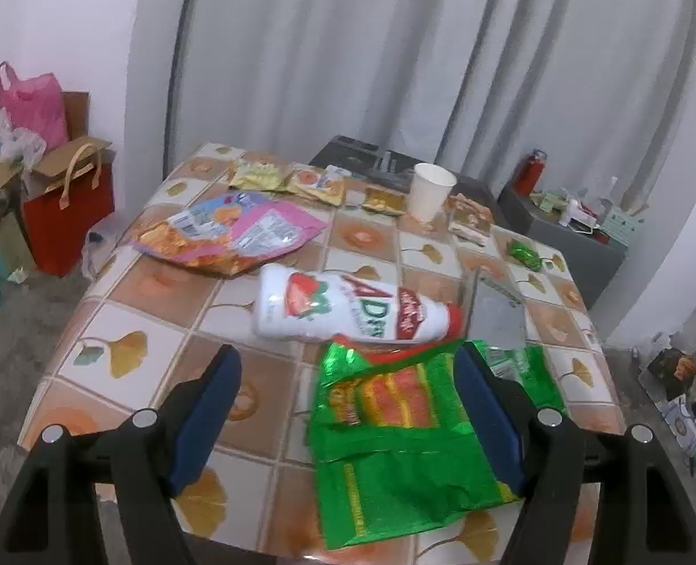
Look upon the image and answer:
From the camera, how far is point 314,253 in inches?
17.29

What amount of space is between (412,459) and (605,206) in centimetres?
140.9

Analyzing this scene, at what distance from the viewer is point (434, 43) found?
89.8 centimetres

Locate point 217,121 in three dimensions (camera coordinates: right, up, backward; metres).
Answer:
(-0.485, 0.589, -1.126)

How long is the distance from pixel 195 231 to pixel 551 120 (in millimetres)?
1341

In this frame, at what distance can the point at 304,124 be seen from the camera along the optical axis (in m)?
1.152

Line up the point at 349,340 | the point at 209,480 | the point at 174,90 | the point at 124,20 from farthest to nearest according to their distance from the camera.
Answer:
the point at 174,90 → the point at 124,20 → the point at 349,340 → the point at 209,480

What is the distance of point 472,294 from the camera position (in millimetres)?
399

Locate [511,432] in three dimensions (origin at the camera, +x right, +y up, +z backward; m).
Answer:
(0.039, -0.037, -0.072)

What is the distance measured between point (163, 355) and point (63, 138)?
1.061 metres

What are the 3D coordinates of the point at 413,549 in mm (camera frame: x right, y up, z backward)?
(46, -191, -191)

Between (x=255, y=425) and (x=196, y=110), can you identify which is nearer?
(x=255, y=425)

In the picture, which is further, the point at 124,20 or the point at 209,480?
the point at 124,20

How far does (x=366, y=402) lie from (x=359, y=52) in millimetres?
1105

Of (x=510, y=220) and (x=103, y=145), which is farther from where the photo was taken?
(x=510, y=220)

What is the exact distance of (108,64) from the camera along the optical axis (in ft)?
2.409

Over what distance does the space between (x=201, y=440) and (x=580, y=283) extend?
1.512 meters

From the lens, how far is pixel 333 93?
1072 millimetres

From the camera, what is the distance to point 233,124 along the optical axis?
1129 millimetres

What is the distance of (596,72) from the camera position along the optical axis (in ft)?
3.033

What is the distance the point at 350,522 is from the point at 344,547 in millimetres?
18

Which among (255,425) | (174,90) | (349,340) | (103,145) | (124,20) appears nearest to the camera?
(255,425)

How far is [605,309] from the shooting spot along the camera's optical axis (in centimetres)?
133.0
